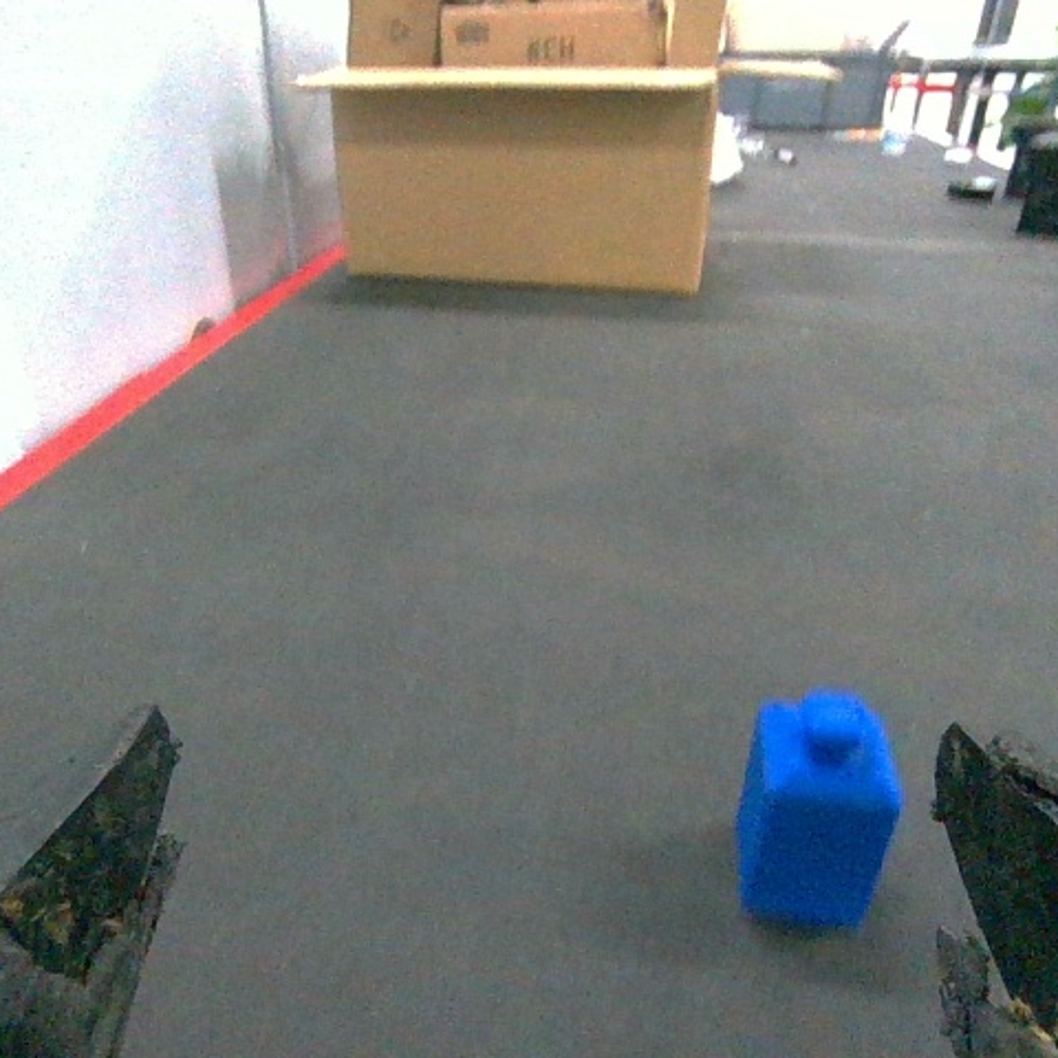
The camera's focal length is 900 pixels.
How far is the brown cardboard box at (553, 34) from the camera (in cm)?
102.1
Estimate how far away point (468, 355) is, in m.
0.911
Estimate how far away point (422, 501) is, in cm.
64.2
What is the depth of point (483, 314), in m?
1.028
